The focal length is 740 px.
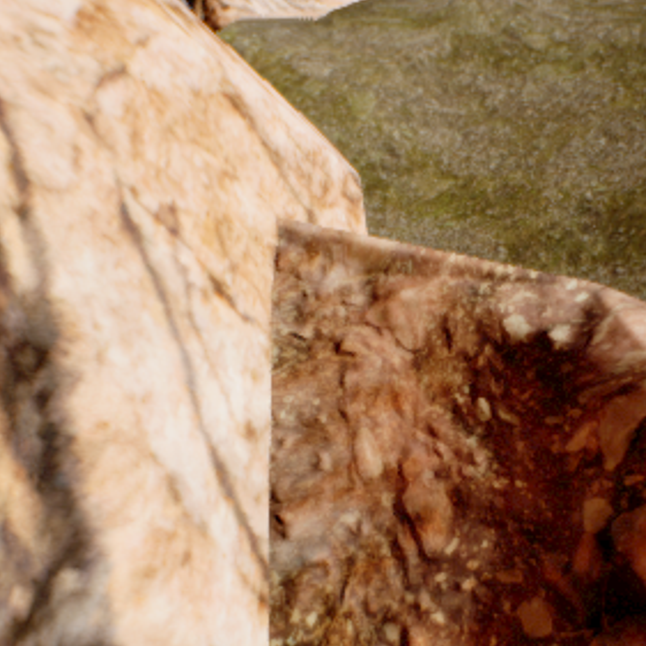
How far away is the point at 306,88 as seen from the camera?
11536mm

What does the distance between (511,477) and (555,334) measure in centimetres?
125

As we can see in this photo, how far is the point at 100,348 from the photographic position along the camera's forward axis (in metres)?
4.85

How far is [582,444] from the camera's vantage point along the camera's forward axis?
4767 mm

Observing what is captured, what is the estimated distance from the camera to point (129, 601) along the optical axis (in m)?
4.33

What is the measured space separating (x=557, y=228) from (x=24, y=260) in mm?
5845

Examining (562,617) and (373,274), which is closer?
(562,617)

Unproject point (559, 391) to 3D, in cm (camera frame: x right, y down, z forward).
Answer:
(178, 52, 525)

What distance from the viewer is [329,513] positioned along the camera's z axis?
222 inches

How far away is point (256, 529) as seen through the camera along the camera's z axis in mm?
5561

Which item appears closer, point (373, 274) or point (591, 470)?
point (591, 470)

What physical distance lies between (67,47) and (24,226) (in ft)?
5.77

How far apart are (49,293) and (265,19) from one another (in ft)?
33.0

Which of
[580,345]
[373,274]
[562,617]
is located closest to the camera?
[562,617]

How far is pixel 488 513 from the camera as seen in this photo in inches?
196

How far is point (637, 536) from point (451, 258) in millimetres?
3199

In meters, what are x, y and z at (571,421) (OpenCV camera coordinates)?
(1.78, 0.71, 4.99)

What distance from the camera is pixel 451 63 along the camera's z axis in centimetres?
1186

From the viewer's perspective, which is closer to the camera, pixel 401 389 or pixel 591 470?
pixel 591 470

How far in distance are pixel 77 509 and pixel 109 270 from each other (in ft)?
5.36

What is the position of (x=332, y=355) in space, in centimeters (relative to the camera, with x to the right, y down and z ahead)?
(13, 31, 654)

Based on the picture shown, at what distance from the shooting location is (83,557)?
423 centimetres

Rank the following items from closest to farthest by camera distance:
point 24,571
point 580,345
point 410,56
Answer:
point 24,571, point 580,345, point 410,56
